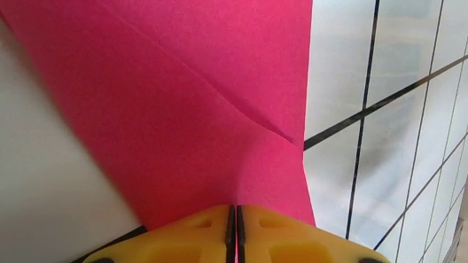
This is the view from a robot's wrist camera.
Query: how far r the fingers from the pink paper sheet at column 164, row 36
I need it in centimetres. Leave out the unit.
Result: 5.4
